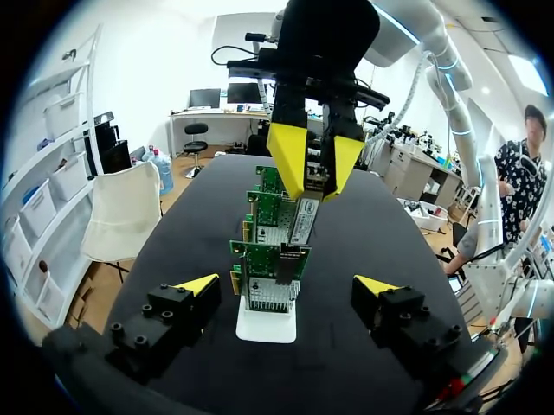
What's the z-distance of the point at (250,277) from the camera in centimetres? Number only.
16.4
The point at (368,117) is how far from the camera in centimetres? Number only.
208.6
Does the gap between the lens and the point at (158,95) exceed 89 centimeters?
Yes
Is the separation between the point at (181,202) and the camera under 60 centimeters?
Yes
please estimate depth for the point at (290,130)
Measure in centimetres. Number only.
9.6
Please tell me the depth of the point at (417,118) as seen from the camera. Measure in centimetres. Number only.
229.9
The point at (187,252) is how far from the camera in centimetres? Number only.
29.5
